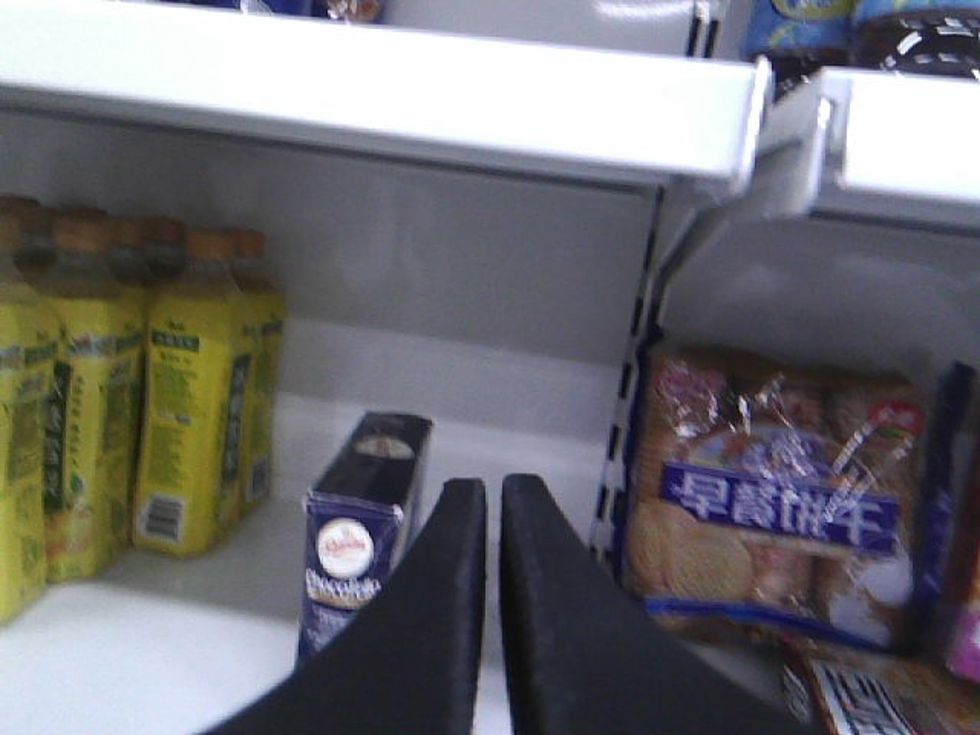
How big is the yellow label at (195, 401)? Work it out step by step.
True size: about 16.8 cm
Edges: (185, 554), (202, 299)
Size in the image = sqrt((202 - 185)^2 + (554 - 299)^2) = 256 px
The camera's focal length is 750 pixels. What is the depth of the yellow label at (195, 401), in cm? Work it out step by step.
Distance from the camera = focal length * true size / size in the image = 750 * 16.8 / 256 = 49.2 cm
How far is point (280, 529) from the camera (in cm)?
56.3
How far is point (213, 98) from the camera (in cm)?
21.1
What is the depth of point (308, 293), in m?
0.588
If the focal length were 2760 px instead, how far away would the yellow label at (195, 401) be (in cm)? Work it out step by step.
Distance from the camera = focal length * true size / size in the image = 2760 * 16.8 / 256 = 181.1 cm
